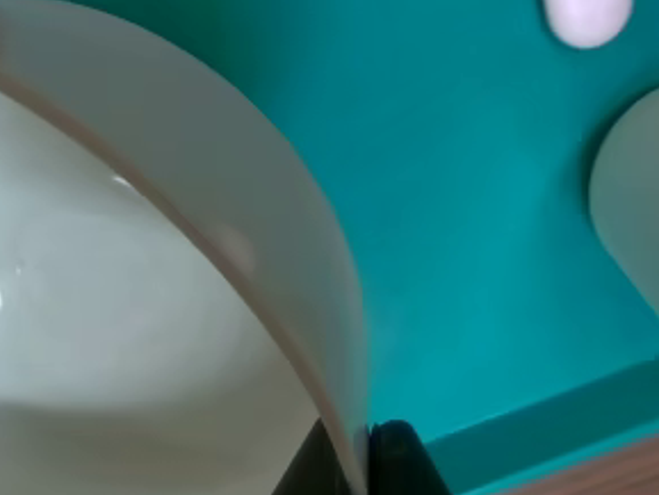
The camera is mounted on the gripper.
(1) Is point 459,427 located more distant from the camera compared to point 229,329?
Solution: Yes.
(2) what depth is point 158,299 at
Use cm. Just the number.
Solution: 15
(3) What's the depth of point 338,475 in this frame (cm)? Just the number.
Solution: 8
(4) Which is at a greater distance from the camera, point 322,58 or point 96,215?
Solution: point 322,58
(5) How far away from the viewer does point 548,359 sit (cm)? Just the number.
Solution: 22
